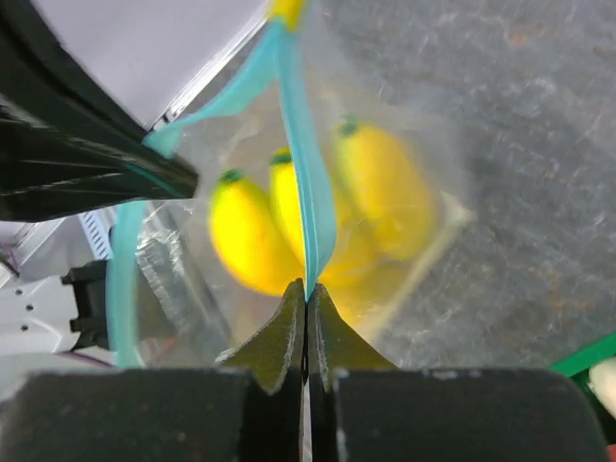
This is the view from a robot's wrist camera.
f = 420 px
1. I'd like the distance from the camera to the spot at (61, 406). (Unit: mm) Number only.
32
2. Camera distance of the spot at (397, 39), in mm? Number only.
462
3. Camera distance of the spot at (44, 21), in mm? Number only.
145
